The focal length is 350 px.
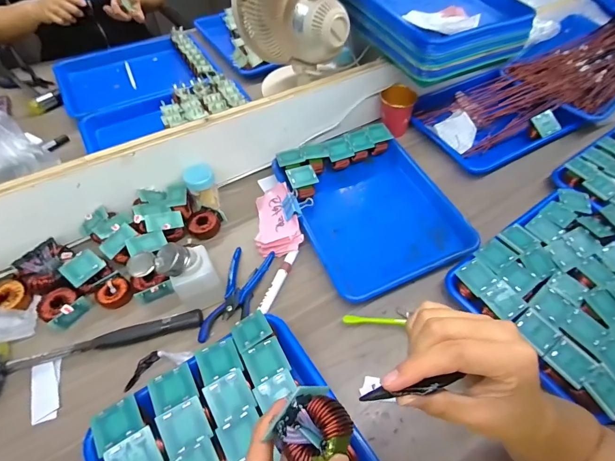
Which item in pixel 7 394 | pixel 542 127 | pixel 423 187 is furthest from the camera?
pixel 542 127

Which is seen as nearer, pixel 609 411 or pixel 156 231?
pixel 609 411

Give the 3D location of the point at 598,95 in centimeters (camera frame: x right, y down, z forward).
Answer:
(66.1, -30.6, 73.8)

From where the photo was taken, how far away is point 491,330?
19.4cm

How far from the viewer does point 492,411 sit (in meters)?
0.185

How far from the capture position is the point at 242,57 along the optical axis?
2.882 feet

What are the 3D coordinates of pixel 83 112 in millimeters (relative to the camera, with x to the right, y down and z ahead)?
(-476, -253, 801)

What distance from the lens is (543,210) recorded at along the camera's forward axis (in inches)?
21.24

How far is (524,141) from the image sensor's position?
27.86 inches

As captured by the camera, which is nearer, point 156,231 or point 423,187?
point 156,231

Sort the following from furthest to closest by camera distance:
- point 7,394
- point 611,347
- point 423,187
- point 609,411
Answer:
point 423,187, point 7,394, point 611,347, point 609,411

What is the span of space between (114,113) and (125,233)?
420mm

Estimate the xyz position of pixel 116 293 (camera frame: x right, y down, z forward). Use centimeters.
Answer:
(-26.9, 9.0, 52.7)

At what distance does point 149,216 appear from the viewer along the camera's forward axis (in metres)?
0.563

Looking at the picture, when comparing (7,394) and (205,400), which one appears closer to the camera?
(205,400)

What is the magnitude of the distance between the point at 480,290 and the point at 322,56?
0.489m

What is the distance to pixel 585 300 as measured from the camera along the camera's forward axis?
44.5 centimetres

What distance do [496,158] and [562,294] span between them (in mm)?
328

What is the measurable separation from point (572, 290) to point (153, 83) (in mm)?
977

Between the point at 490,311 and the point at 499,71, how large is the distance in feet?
2.162

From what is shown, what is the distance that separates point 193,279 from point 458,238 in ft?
1.343

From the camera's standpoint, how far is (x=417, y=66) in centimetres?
57.4

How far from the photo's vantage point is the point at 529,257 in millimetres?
484
